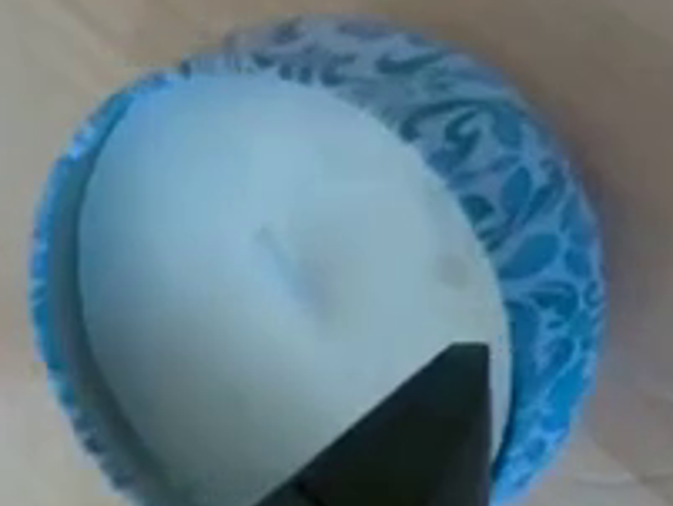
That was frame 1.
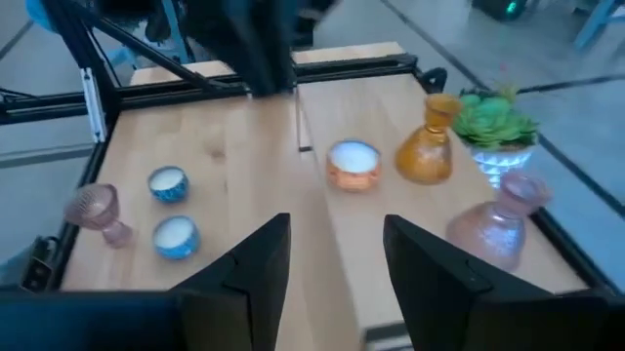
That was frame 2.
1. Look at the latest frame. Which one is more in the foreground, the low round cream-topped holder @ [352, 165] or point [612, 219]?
the low round cream-topped holder @ [352, 165]
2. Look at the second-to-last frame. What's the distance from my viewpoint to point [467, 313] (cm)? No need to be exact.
12 cm
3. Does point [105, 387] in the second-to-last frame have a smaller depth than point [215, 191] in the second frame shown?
yes
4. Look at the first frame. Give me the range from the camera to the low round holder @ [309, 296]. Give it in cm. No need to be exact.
13 cm
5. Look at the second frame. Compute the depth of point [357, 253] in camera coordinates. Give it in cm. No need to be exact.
31 cm
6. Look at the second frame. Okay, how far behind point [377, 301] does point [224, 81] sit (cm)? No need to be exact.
50 cm
